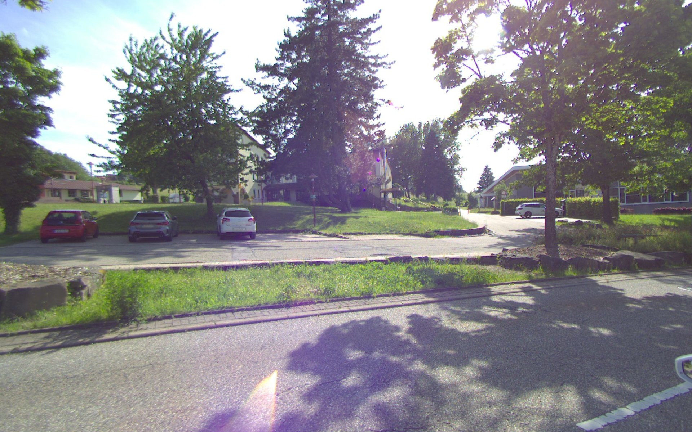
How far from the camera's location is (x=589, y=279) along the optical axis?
328 inches

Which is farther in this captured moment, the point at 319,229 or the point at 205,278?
the point at 319,229

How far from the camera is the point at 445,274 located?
7.75 meters

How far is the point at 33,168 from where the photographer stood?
17.6 metres

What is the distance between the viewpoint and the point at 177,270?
768 cm

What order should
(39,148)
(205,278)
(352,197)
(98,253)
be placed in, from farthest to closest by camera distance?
(352,197)
(39,148)
(98,253)
(205,278)

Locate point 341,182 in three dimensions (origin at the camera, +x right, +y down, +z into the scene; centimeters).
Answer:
(-61, -308, 3122)

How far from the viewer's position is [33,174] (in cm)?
1717

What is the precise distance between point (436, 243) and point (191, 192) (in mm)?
13617

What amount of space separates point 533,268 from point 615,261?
260 cm

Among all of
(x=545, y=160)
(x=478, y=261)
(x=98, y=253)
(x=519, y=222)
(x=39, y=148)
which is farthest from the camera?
(x=519, y=222)

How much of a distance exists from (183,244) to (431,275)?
11.6 m

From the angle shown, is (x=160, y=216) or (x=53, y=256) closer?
(x=53, y=256)

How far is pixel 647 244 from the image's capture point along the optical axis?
1168cm

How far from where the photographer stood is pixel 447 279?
7.42 meters

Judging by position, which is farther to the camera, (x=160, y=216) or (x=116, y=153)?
(x=116, y=153)

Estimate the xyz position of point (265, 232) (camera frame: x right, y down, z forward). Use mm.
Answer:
(-5126, 801, 21754)

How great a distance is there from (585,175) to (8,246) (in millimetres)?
30674

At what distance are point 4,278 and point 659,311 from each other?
32.3 ft

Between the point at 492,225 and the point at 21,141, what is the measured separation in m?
28.2

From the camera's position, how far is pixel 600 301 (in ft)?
20.7

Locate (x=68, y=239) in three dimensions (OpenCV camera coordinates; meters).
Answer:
(-13.12, 0.92, 16.60)

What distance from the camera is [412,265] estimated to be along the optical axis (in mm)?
8816
